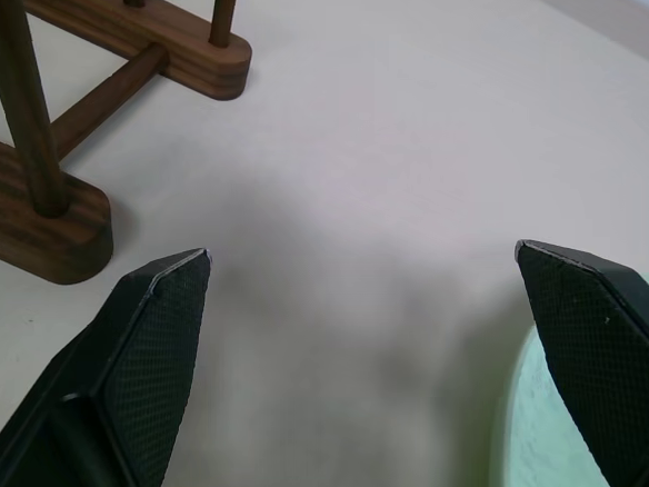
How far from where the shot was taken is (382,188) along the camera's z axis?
0.610 feet

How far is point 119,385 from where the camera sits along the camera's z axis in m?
0.06

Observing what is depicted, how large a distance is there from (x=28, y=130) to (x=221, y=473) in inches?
3.67

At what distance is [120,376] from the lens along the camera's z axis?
0.201ft

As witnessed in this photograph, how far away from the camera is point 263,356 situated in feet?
0.42

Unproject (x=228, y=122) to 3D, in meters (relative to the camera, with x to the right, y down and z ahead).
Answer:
(-0.040, -0.050, 0.180)

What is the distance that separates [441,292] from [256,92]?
119 millimetres

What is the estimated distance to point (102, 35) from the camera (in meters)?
0.18

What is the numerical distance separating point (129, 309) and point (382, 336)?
0.10 meters

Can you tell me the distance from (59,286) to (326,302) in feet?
0.26

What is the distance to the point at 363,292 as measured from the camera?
0.15 m

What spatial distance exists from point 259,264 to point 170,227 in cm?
3.1

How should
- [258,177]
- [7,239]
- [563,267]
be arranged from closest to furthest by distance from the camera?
[563,267] → [7,239] → [258,177]

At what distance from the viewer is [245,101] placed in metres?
0.19

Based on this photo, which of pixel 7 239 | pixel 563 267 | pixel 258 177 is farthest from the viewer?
pixel 258 177

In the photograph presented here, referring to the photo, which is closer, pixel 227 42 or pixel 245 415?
pixel 245 415

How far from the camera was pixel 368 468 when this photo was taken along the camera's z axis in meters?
0.12

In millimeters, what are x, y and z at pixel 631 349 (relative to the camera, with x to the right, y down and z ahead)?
(46, 16, 66)

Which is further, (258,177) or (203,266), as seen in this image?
(258,177)

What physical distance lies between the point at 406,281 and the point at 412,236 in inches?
0.90

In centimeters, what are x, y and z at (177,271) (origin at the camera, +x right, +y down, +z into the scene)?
(-2.8, 0.5, 8.2)

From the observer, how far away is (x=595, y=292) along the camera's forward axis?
7.4 cm

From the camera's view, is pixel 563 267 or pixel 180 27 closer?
pixel 563 267
